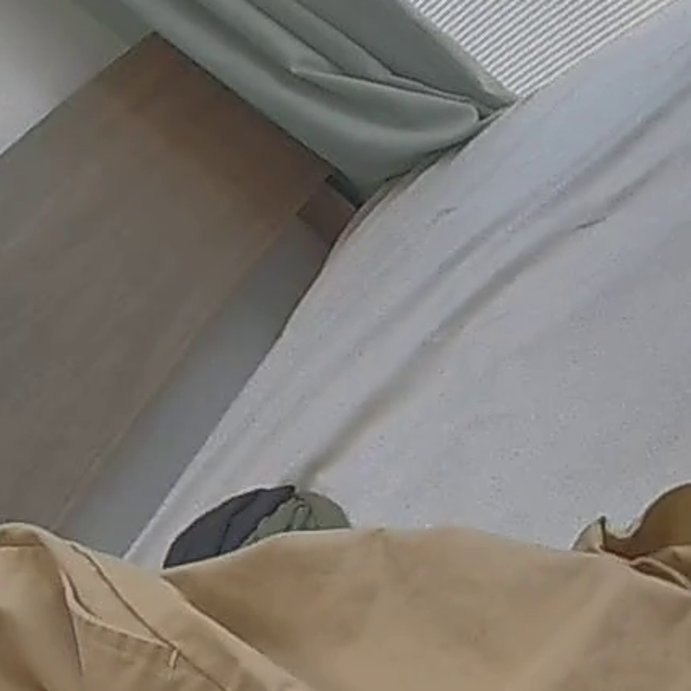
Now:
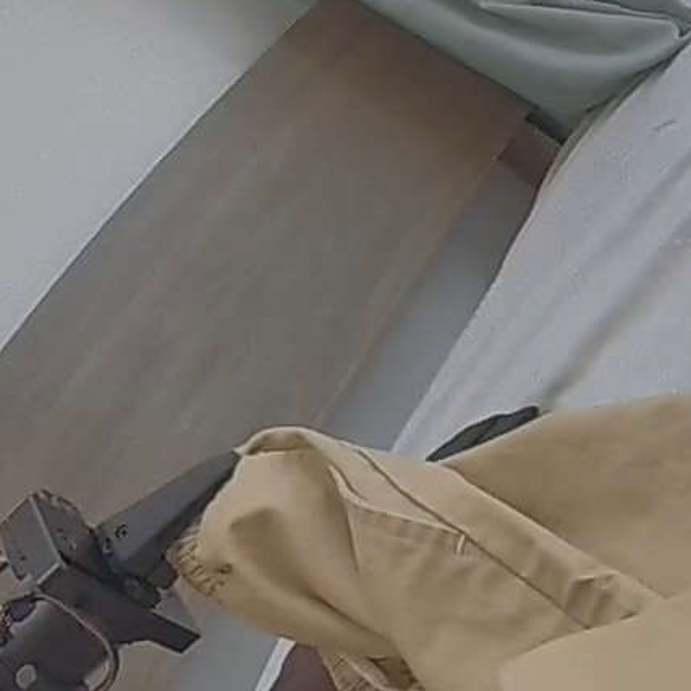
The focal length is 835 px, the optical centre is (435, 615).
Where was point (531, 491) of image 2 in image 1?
[252, 607]
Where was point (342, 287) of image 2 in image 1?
[128, 335]
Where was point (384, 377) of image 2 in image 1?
[161, 429]
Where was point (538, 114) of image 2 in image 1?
[338, 177]
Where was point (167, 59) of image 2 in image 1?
out of view
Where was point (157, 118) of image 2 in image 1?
out of view
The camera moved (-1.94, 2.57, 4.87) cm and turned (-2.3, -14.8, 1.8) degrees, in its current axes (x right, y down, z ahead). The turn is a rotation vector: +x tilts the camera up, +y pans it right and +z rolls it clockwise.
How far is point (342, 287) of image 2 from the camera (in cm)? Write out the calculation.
In image 1: (128, 335)
Lens distortion: too large to triangulate
Depth by eye: about 111.5 cm
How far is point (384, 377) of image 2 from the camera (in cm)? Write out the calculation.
In image 1: (161, 429)
Lens distortion: too large to triangulate
Depth by eye: about 114.6 cm
